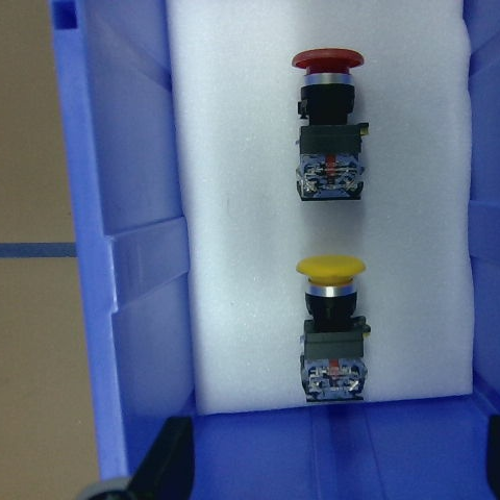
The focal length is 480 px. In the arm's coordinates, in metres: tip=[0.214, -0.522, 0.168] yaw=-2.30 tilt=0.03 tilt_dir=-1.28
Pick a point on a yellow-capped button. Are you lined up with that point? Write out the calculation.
Yellow-capped button: pixel (326, 270)
Spot straight below the gripper: (327, 340)
Offset right in the picture ≈ 0.000 m
Offset up in the picture ≈ 0.039 m
Picture right, in the arm's axes = (cos(yaw), sin(yaw)) = (cos(-2.30), sin(-2.30)) = (-0.666, -0.746)
Picture up, in the arm's axes = (-sin(yaw), cos(yaw)) = (0.746, -0.666)
Move = offset right × picture right + offset up × picture up = 0.000 × (-0.666, -0.746) + 0.039 × (0.746, -0.666) = (0.029, -0.026) m
New position = tip + move = (0.214, -0.522) + (0.029, -0.026) = (0.243, -0.548) m
Distance to move = √(0.029² + (-0.026)²) = 0.039 m
Lined up (within 0.02 m)? 0.039 ≥ 0.02, so no
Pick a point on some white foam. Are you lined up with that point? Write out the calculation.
White foam: pixel (252, 228)
Spot straight below the gripper: (327, 340)
Offset right in the picture ≈ -0.043 m
Offset up in the picture ≈ 0.061 m
Picture right, in the arm's axes = (cos(yaw), sin(yaw)) = (cos(-2.30), sin(-2.30)) = (-0.666, -0.746)
Picture up, in the arm's axes = (-sin(yaw), cos(yaw)) = (0.746, -0.666)
Move = offset right × picture right + offset up × picture up = -0.043 × (-0.666, -0.746) + 0.061 × (0.746, -0.666) = (0.074, -0.009) m
New position = tip + move = (0.214, -0.522) + (0.074, -0.009) = (0.288, -0.531) m
Distance to move = √(0.074² + (-0.009)²) = 0.075 m
Lined up (within 0.02 m)? 0.075 ≥ 0.02, so no
